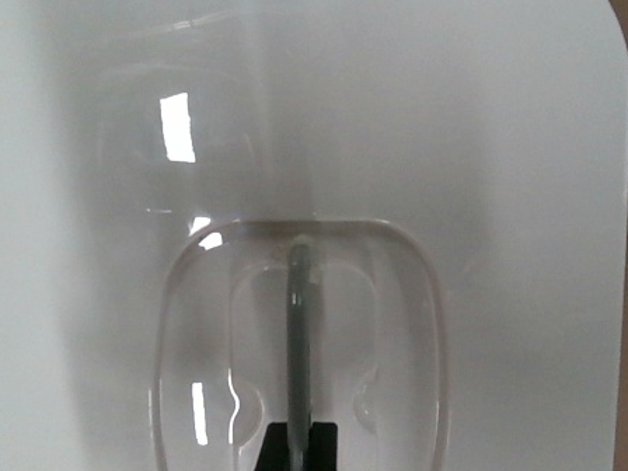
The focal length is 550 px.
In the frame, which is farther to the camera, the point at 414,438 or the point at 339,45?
the point at 414,438

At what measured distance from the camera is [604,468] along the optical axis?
216 mm

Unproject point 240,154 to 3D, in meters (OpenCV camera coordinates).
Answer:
(-0.026, -0.029, 0.196)

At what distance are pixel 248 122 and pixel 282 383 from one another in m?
0.095

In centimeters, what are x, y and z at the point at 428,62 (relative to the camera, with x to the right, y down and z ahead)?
(4.1, -6.1, 19.3)

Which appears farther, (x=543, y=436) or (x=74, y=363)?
(x=543, y=436)

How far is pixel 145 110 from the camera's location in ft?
0.631

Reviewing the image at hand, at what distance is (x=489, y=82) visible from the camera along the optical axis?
7.67 inches

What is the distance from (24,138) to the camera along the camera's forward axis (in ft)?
0.610

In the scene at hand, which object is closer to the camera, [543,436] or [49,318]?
[49,318]

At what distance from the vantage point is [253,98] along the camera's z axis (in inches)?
7.62

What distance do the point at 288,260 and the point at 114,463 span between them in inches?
3.79

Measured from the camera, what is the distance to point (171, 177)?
196 millimetres

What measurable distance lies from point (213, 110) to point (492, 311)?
0.130 metres

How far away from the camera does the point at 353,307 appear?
0.671ft

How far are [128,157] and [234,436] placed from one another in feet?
0.354

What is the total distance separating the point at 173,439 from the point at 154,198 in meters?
0.089

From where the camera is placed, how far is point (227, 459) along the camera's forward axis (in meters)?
0.198

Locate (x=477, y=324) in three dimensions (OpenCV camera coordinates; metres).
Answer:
(0.065, 0.035, 0.212)

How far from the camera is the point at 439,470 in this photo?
213 mm

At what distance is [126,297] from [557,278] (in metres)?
0.163
